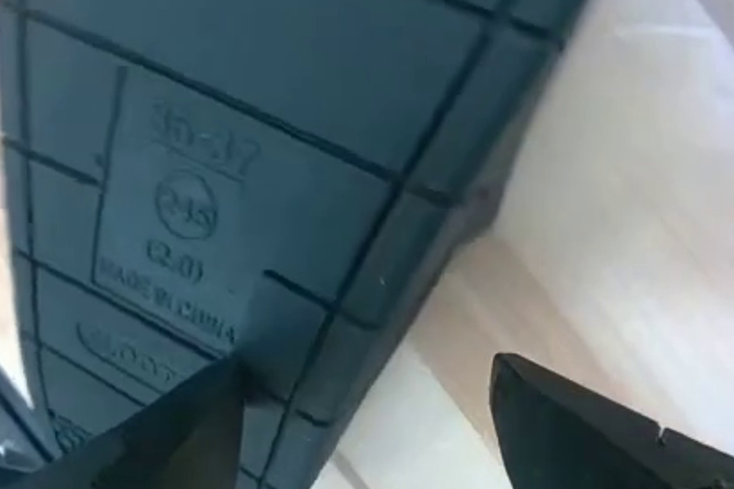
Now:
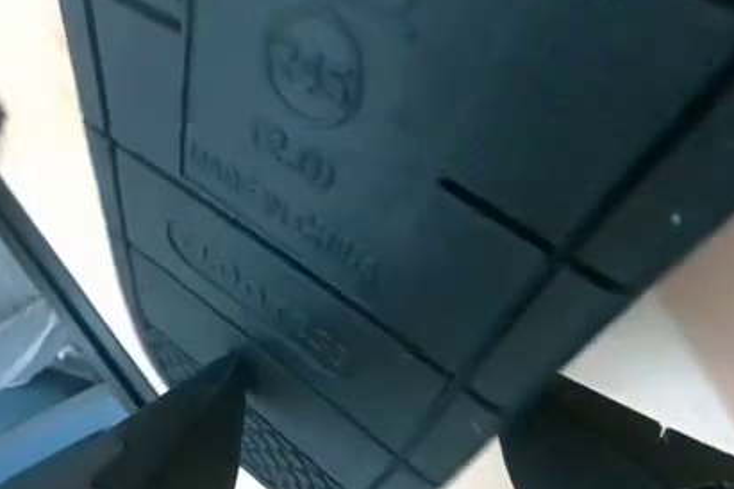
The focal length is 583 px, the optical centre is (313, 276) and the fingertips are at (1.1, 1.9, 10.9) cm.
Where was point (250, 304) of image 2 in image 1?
[144, 377]
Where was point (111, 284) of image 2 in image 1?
[21, 381]
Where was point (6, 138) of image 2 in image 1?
out of view
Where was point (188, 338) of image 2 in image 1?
[90, 419]
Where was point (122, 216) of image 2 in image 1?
[36, 321]
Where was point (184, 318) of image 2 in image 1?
[88, 401]
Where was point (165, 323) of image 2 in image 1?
[69, 410]
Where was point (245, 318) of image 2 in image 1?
[140, 390]
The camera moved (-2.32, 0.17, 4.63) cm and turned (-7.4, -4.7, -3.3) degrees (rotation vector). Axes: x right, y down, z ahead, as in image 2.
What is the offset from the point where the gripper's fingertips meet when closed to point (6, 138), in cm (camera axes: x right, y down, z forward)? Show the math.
Match in image 1: out of view, so can't triangulate
Depth ≈ 16.7 cm
Right of the camera = (x − centre x) × depth / focal length = (6 − 313) × 16.7 / 583 = -8.8 cm
Down from the camera = (y − centre y) × depth / focal length = (138 − 276) × 16.7 / 583 = -4.0 cm
From the fingertips = (right, down, depth) − fingertips = (-8.8, -4.0, 16.7) − (1.1, 1.9, 10.9) = (-9.9, -5.9, 5.8) cm
Between the fingers? no
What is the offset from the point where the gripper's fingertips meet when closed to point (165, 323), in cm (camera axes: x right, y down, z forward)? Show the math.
Match in image 1: (69, 410)
Lens distortion: small
With the camera's turn undone = (69, 410) rotated by (7.4, 4.7, 3.3) degrees = (123, 318)
Shift in x = 123 − 165 = -42 px
Pixels from centre = 123 − 313 = -190 px
Depth = (focal length × move right − pixels from centre × move ahead) / shift = (583 × (-2.32) − (-190) × 4.63) / (-42) = (-1352.56 − (-879.7)) / (-42) = -472.86 / (-42) = 11.3 cm
Right of the camera = (x − centre x) × depth / focal length = (165 − 313) × 11.3 / 583 = -2.9 cm
Down from the camera = (y − centre y) × depth / focal length = (323 − 276) × 11.3 / 583 = 0.9 cm
From the fingertips = (right, down, depth) − fingertips = (-2.9, 0.9, 11.3) − (1.1, 1.9, 10.9) = (-4.0, -1.0, 0.4) cm
Between the fingers? maybe
